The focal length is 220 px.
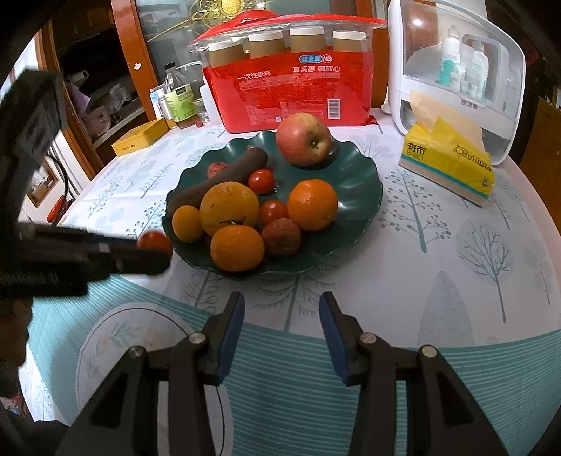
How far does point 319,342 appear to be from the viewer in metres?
0.140

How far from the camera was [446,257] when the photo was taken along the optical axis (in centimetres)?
16.1

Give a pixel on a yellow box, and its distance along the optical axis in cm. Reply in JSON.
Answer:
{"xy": [140, 137], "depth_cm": 44.0}

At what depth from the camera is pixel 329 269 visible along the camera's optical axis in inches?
6.94

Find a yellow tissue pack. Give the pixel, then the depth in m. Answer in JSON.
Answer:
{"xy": [449, 158], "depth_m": 0.187}

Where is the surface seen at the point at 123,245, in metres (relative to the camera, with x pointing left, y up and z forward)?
(0.097, -0.003, 0.105)

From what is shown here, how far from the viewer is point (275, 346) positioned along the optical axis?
143mm

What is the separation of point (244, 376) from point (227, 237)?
0.102 meters

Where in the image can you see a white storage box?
[456, 77]

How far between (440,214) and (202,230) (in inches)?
9.99

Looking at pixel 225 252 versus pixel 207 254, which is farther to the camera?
pixel 207 254

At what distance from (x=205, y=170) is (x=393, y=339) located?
0.292m

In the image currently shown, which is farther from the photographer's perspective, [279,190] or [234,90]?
[234,90]

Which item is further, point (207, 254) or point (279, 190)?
point (279, 190)

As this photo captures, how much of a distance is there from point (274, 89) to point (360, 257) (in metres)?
0.300

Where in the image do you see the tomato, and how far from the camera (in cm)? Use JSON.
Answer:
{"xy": [154, 242], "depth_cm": 13.2}

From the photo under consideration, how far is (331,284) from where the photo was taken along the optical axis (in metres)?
0.168

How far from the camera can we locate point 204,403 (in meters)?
0.052

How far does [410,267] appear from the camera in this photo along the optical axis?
0.164 m

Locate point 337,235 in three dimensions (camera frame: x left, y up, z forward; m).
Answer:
(-0.047, 0.004, 0.177)

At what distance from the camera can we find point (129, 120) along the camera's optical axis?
107.3 centimetres
